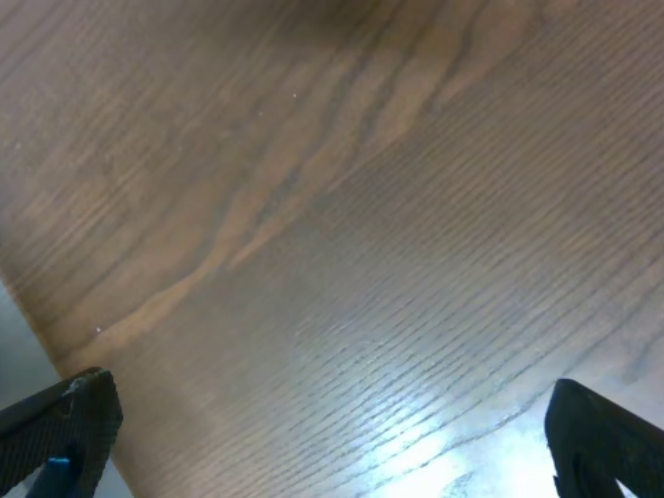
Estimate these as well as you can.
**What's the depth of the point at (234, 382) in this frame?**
approx. 11.2 inches

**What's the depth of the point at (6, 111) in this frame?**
approx. 11.5 inches

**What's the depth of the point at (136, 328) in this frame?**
approx. 11.6 inches

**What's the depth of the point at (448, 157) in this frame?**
approx. 9.6 inches

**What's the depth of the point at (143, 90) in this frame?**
approx. 10.7 inches

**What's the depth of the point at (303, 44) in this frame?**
approx. 9.9 inches

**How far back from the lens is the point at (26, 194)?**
approx. 11.7 inches

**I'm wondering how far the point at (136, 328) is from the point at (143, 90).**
approx. 6.0 inches

